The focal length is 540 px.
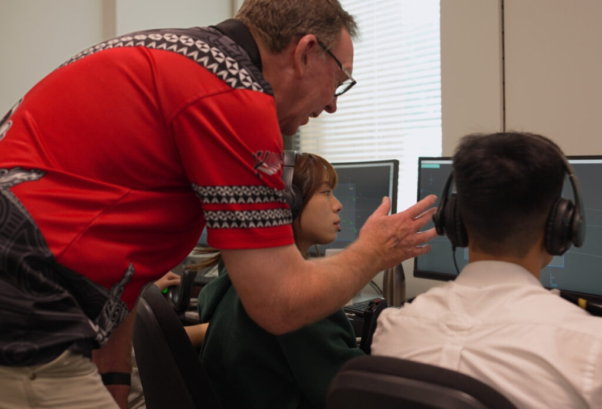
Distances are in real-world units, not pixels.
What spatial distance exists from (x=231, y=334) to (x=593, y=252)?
1.09 metres

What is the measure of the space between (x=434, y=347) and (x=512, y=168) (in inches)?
12.3

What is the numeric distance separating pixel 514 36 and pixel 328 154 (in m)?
1.24

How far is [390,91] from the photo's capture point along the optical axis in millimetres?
2736

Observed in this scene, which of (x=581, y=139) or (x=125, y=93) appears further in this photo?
(x=581, y=139)

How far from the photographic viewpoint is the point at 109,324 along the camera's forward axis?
34.9 inches

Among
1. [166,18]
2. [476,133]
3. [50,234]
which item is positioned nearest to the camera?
[50,234]

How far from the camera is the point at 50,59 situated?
258 cm

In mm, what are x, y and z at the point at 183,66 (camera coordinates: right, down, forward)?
(-192, -226, 881)

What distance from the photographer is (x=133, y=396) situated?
1599 mm

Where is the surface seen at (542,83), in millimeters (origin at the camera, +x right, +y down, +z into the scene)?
(935, -468, 2092)

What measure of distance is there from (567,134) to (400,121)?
2.78 feet

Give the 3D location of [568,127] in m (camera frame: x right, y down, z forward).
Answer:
(1.01, -0.29, 2.04)

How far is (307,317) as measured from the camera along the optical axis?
931mm

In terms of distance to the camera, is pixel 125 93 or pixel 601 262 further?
pixel 601 262

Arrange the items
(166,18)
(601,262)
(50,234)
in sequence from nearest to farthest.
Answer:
1. (50,234)
2. (601,262)
3. (166,18)

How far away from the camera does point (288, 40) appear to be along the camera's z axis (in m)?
1.03

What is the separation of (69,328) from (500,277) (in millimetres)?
675

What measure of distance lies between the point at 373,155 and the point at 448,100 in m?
0.58

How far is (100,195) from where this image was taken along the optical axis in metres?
0.85

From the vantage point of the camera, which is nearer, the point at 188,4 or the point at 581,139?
the point at 581,139

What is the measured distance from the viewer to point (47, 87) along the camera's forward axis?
0.90 m

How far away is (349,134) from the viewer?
2979mm
